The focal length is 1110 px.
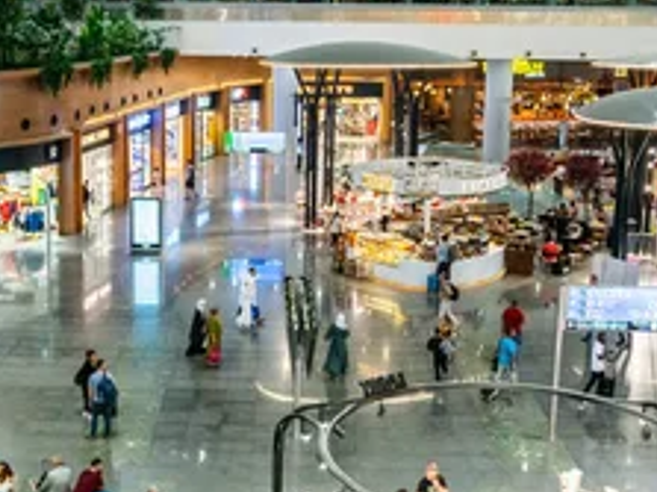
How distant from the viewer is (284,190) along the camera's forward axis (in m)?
37.1

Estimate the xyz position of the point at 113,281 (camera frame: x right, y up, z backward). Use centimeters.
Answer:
(-471, -77, -2404)

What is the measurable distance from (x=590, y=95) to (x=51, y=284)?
36840 mm

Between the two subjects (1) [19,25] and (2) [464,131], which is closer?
(1) [19,25]

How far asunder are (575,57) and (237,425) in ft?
69.0

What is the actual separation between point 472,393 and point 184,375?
15.2ft

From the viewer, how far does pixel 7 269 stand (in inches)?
989

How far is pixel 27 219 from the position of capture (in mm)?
28607

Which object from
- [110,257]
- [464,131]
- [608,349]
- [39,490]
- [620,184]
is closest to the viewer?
[39,490]

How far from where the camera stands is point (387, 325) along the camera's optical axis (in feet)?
71.3

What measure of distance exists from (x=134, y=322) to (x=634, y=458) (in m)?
9.59

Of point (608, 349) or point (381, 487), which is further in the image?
point (608, 349)

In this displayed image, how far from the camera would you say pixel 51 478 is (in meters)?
12.8

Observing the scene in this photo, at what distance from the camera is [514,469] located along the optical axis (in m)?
14.8

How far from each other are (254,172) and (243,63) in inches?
253

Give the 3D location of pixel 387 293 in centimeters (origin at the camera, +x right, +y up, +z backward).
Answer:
(126, -101, -2444)

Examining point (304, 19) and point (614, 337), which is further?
point (304, 19)

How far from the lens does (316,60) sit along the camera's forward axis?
84.8 ft

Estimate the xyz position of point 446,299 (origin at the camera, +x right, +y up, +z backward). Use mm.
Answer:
(2133, -956, -20552)

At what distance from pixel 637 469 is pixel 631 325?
6.43 feet

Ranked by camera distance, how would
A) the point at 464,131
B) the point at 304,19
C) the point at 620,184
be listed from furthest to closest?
the point at 464,131
the point at 304,19
the point at 620,184

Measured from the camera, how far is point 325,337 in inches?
810

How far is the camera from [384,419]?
16.7 m
